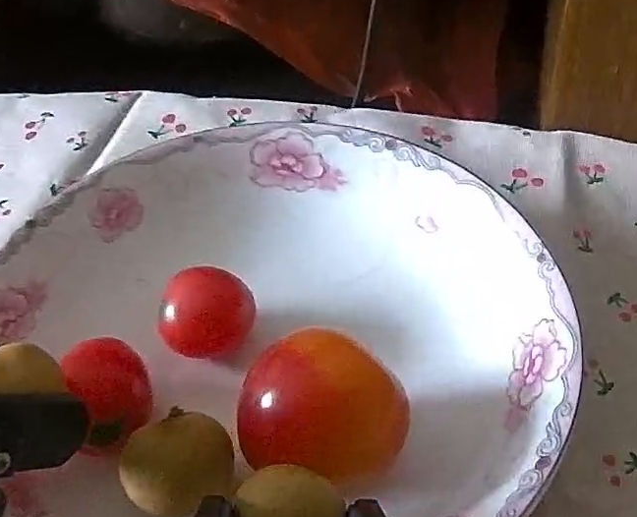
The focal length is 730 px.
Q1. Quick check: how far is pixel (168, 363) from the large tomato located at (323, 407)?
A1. About 7.2 cm apart.

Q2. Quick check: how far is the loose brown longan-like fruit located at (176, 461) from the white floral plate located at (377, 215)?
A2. About 11.5 cm apart.

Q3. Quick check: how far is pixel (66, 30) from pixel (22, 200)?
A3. About 20.6 cm apart.

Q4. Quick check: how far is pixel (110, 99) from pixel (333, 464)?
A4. About 23.7 cm apart.

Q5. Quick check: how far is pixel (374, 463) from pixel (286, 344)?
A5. About 3.7 cm apart.

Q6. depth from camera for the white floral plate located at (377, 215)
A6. Maybe 25.1 cm.

